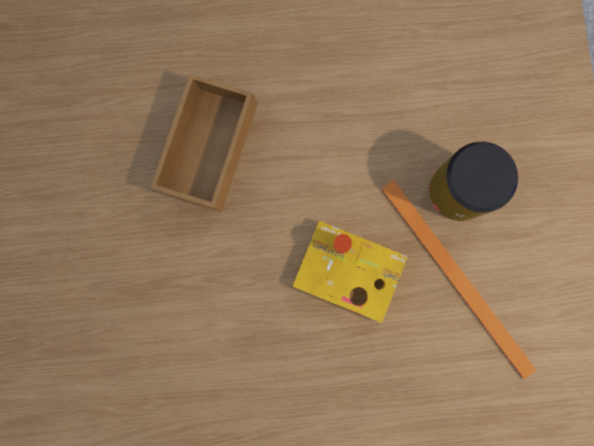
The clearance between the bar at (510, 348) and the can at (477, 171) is 20mm.
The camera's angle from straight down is 6 deg.
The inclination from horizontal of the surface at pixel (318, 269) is 0 deg.
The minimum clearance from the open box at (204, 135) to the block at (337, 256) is 114mm.
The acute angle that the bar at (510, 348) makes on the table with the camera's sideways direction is 54 deg.
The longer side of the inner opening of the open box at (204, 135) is 130mm.
